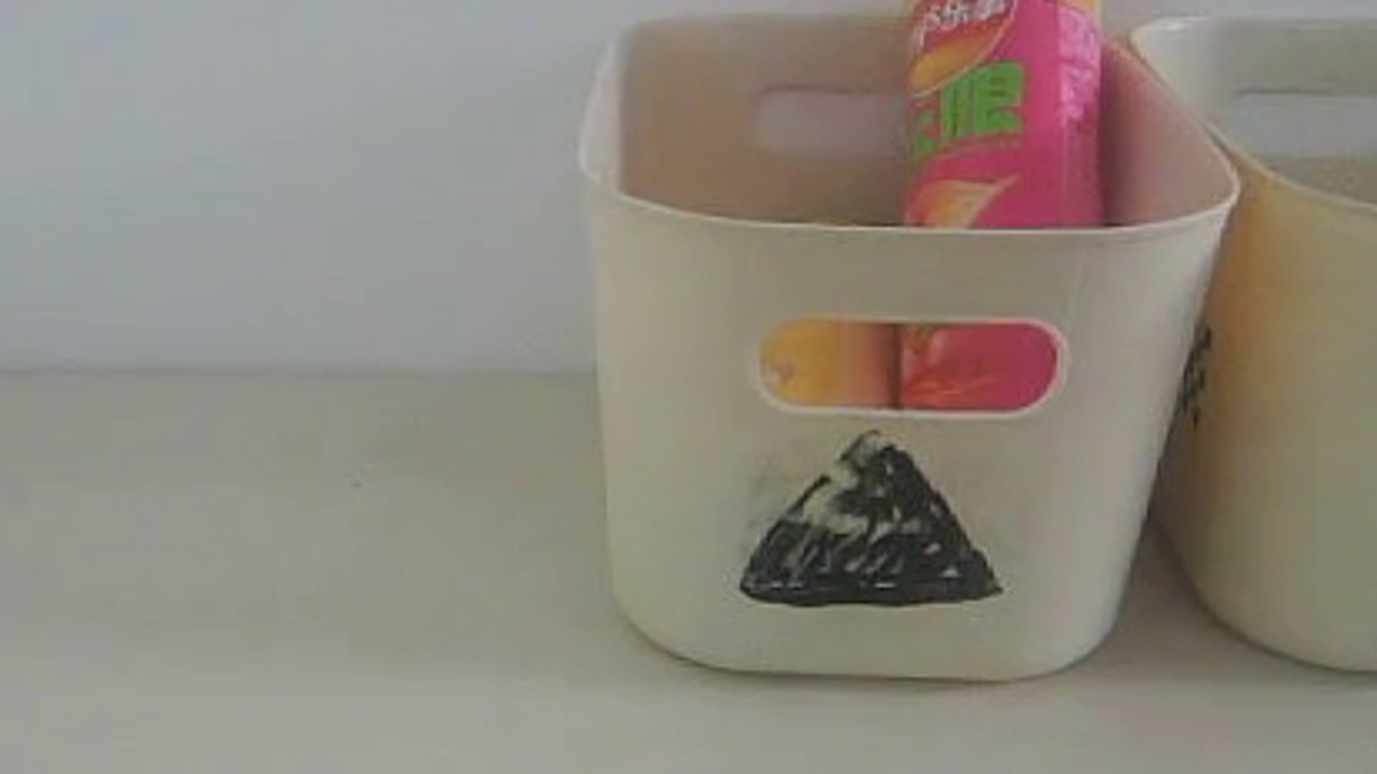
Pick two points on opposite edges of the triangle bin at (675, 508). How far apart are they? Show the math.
Real size: about 16.1 cm
Edge pixels: (595, 348), (1188, 348)
Size in the image = 1188 - 595 = 593 px
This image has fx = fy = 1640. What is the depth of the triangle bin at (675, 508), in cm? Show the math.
Distance from the camera = focal length * real size / size in the image = 1640 * 16.1 / 593 = 44.5 cm
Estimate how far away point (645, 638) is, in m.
0.526
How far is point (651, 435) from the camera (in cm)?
46.1
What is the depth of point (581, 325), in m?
0.703
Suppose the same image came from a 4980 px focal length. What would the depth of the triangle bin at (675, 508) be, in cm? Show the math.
Distance from the camera = focal length * real size / size in the image = 4980 * 16.1 / 593 = 135.2 cm
